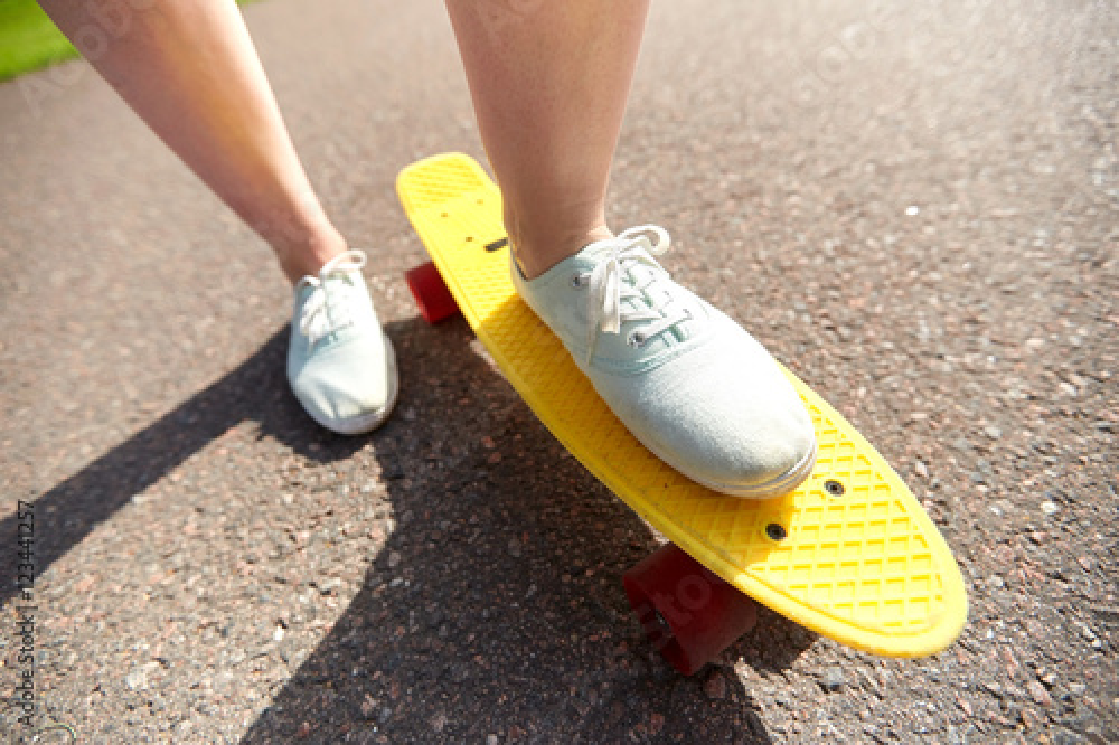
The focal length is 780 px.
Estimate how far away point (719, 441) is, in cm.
51.1
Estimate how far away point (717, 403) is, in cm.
52.2
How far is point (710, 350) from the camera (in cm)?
54.9
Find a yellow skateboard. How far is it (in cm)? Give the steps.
Location: (732, 540)
Endpoints: (397, 186), (934, 652)
Span in the image = sqrt((934 - 397)**2 + (652 - 186)**2) = 711 px
Real span ~ 48.0 cm
Distance from the camera = focal length * real span / span in the image = 780 * 48.0 / 711 = 52.7 cm
